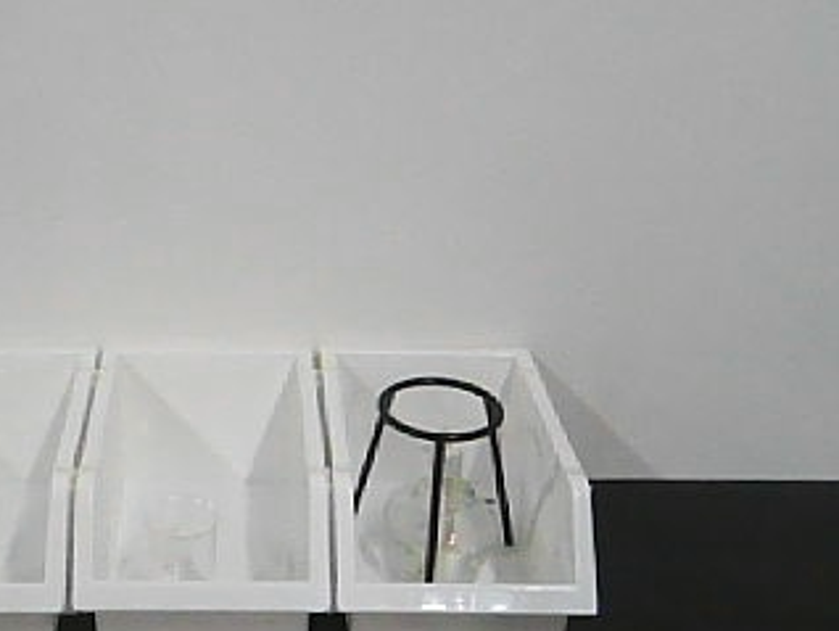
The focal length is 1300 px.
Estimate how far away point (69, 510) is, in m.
0.785
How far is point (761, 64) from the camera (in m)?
0.879
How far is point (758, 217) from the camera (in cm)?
92.4
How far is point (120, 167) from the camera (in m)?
0.902
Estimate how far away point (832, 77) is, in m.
0.881
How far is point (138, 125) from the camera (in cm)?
89.1
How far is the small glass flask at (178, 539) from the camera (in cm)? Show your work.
Actual size: about 5.7 cm
Endpoints: (138, 539), (217, 539)
Size in pixels = 217 - 138 = 79 px
Distance = focal length * actual size / size in pixels = 1300 * 5.7 / 79 = 93.8 cm
